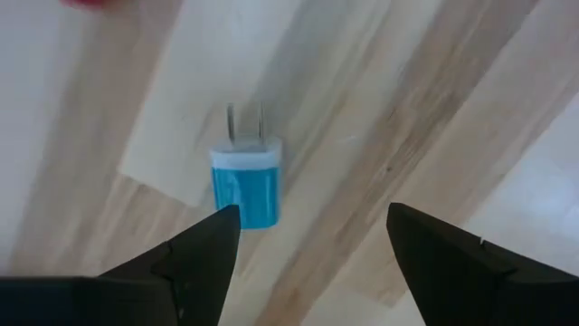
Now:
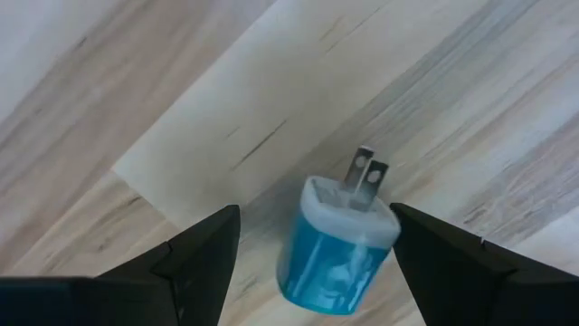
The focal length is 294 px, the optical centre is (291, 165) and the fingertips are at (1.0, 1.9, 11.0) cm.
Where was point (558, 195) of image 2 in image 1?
[459, 76]
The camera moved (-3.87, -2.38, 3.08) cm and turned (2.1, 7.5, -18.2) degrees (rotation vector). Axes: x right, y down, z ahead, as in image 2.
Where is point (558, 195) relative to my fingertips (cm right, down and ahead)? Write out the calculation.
In image 1: (459, 76)
Lens distortion: small
With the camera's turn undone = (459, 76) rotated by (-2.1, -7.5, 18.2) degrees = (427, 140)
Shift in x = 427 - 558 = -131 px
Pixels from centre = 427 - 291 = 136 px
Depth = (focal length * move right - pixels from centre * move ahead) / shift = (294 * (-3.87) - 136 * 3.08) / (-131) = (-1137.78 - 418.88) / (-131) = -1556.66 / (-131) = 11.9 cm
Right of the camera ~ 11.0 cm
Down from the camera ~ 1.2 cm
Offset = (right, down, depth) - fingertips = (11.0, 1.2, 11.9) - (1.0, 1.9, 11.0) = (10.0, -0.7, 0.9) cm
Is that point where the fingertips would close? no
